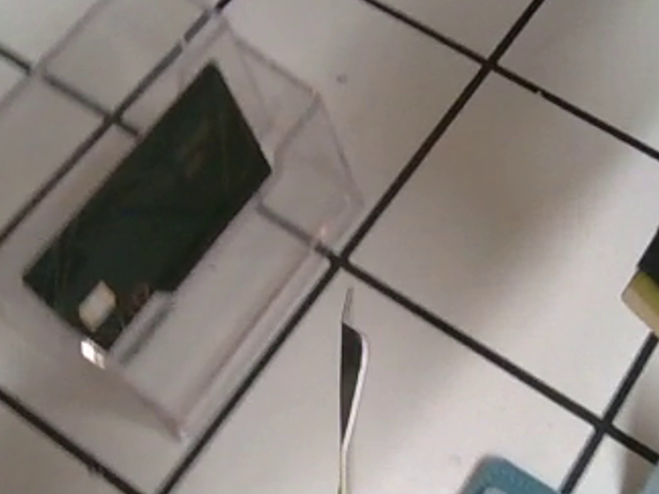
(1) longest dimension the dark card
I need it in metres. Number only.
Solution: 0.081
